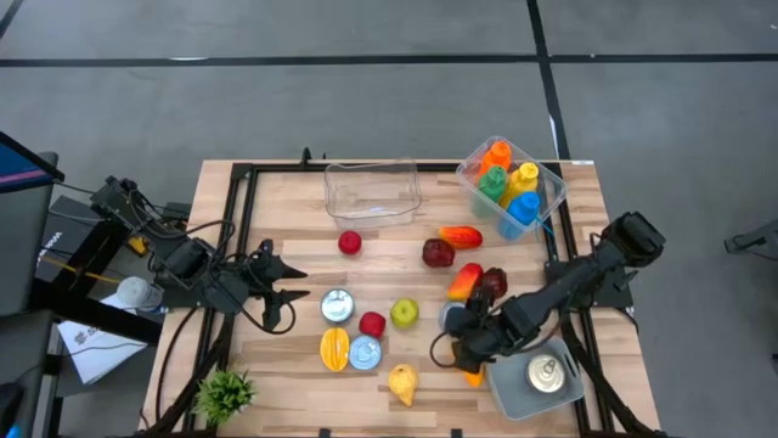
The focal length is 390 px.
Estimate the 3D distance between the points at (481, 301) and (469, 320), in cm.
6.9
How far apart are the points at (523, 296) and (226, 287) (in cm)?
50.3
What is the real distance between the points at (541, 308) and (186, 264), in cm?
61.5
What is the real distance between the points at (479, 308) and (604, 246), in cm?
30.5
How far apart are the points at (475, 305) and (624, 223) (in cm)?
33.6
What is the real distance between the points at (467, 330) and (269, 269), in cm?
40.7
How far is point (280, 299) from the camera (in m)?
0.75
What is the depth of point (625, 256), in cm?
62.2
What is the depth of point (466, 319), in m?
0.79
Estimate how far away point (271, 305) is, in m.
0.72
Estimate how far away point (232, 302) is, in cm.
64.5
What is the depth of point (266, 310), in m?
0.72
